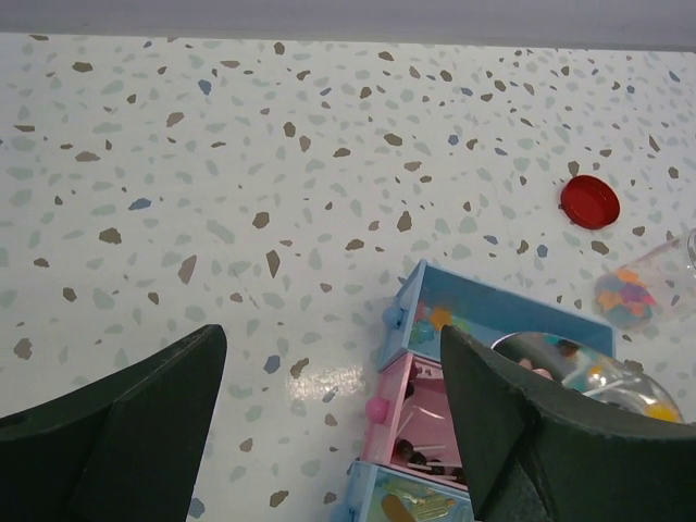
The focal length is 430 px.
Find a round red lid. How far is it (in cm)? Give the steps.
Position in the image: (591, 200)
Opposite edges: (568, 181), (610, 224)
Span in pixels = √((610 - 568)² + (224 - 181)²) = 60 px
Physical span ≈ 6.5 cm
Distance from the camera = focal length × physical span / span in pixels = 430 × 6.5 / 60 = 46.6 cm
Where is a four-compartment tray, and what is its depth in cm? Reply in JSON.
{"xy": [511, 299], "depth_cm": 33.9}
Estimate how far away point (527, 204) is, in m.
0.460
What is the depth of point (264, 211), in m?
0.404
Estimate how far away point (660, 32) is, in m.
0.619
